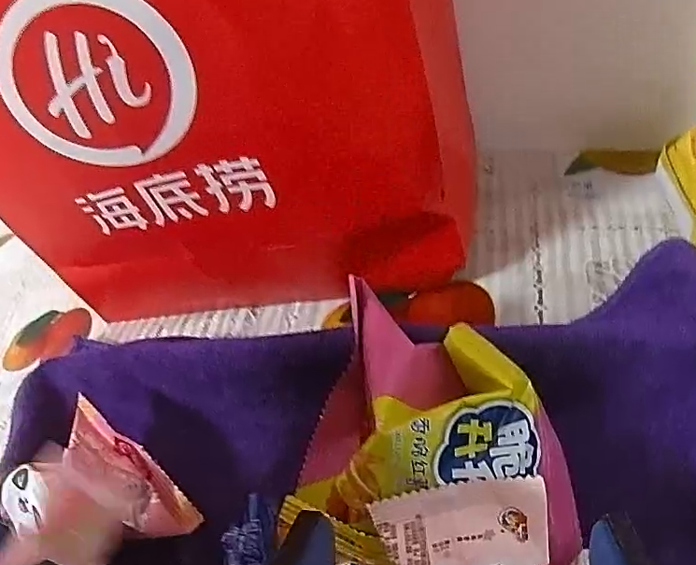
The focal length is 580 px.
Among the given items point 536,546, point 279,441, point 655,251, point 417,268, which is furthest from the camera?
point 417,268

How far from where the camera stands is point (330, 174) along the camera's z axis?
212 millimetres

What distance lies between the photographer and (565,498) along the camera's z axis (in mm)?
173

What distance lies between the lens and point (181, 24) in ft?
0.53

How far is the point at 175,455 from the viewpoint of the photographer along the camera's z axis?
0.811ft

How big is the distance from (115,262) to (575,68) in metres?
0.26

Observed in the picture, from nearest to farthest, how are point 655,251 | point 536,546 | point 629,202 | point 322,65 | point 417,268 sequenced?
point 536,546 → point 322,65 → point 655,251 → point 417,268 → point 629,202

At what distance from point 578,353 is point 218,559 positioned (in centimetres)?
16.5

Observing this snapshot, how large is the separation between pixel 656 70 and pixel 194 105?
23.5 cm

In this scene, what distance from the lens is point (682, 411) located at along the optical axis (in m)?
0.18

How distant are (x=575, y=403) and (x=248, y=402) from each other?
0.446 feet

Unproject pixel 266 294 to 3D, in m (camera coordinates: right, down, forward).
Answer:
(-0.041, 0.005, 0.286)

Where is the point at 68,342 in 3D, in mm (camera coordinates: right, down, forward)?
(-181, 31, 338)

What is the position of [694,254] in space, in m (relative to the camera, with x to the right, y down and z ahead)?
(0.132, -0.015, 0.193)

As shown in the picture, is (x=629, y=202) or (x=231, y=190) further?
(x=629, y=202)

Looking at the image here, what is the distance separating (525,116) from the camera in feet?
1.01

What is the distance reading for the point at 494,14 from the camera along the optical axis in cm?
26.6

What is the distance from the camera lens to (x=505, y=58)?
0.28 metres

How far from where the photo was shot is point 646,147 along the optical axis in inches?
11.88

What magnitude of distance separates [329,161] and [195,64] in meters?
0.06

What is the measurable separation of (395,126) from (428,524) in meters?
0.13
